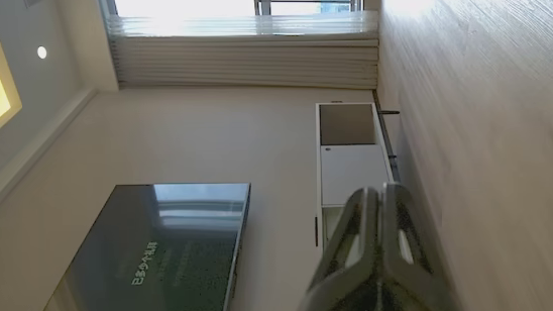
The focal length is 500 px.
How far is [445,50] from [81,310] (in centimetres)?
172.4

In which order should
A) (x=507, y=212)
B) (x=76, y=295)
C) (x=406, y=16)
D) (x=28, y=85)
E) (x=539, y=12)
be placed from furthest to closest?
(x=28, y=85) > (x=406, y=16) > (x=76, y=295) > (x=507, y=212) > (x=539, y=12)

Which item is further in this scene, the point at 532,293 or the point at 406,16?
the point at 406,16

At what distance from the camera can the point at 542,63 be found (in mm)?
992

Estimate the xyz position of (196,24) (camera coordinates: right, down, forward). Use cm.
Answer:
(-58.0, -96.7, 382.9)

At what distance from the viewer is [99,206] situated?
2.856 m

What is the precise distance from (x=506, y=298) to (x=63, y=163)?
2.749 meters

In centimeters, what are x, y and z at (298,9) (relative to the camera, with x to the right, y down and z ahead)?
(16.3, -111.0, 380.5)

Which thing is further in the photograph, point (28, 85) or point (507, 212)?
point (28, 85)

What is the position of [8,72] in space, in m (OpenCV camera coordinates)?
(-1.566, -0.504, 3.290)

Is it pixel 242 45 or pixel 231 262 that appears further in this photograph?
pixel 242 45

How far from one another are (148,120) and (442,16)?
2.325 m

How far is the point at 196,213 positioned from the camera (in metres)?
2.564

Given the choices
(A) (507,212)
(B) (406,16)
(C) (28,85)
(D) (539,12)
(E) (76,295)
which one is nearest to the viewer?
(D) (539,12)

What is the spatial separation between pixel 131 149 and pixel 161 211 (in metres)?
0.824

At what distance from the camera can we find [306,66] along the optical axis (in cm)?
379.4

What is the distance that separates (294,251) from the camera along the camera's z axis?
2.359 metres

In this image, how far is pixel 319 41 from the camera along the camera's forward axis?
367.3 centimetres

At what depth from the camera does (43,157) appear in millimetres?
3384

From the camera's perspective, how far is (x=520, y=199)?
116.5cm

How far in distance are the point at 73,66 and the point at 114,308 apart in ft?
7.788

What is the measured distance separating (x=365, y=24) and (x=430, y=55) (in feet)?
5.403

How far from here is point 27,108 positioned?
11.519 ft
